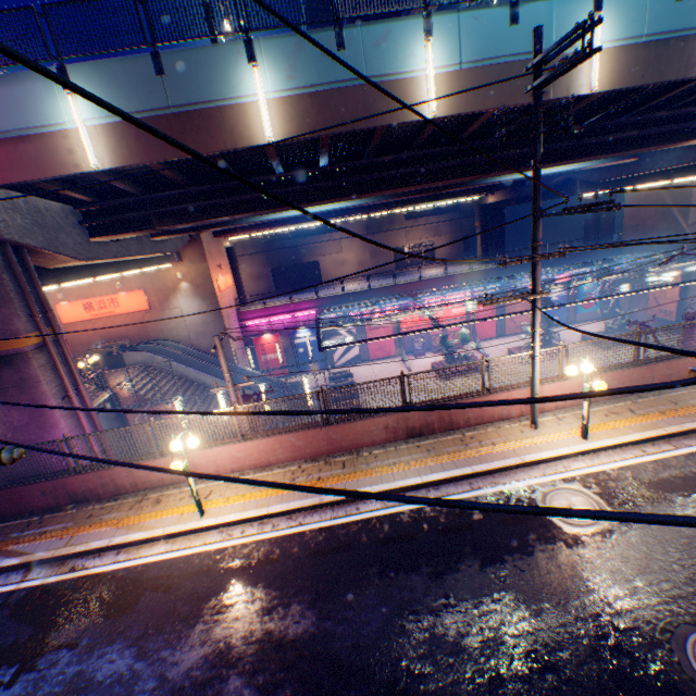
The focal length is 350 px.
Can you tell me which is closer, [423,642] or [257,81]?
[423,642]

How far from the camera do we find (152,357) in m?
24.1

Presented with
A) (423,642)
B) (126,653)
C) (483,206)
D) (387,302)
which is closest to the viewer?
(423,642)

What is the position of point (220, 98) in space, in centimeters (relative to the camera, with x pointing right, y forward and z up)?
(-361, 984, 705)

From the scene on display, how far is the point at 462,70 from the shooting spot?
10.2 metres

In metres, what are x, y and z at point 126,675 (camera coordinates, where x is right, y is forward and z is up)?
(-3.90, 6.14, -5.78)

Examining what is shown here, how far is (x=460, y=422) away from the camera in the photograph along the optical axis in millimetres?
11078

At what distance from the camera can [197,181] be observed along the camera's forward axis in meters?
13.5

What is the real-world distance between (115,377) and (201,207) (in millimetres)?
14465

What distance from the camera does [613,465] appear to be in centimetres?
895

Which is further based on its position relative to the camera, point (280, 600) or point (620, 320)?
point (620, 320)

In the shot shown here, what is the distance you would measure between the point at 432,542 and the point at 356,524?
6.04ft

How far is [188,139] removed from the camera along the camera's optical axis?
10094 millimetres

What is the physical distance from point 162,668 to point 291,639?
231 centimetres

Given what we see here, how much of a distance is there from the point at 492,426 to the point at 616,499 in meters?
3.56

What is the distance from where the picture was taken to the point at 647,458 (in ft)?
29.6

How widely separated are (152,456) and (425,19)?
14.8 meters

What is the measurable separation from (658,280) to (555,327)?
1446 cm

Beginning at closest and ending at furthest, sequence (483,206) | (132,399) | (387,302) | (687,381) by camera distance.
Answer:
(687,381) → (132,399) → (387,302) → (483,206)

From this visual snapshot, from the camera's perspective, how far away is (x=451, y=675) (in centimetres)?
541

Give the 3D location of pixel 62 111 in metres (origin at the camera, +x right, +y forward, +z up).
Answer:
(-7.86, 9.58, 6.51)

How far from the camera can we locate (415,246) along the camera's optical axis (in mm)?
52531

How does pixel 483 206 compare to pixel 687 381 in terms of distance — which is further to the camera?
pixel 483 206
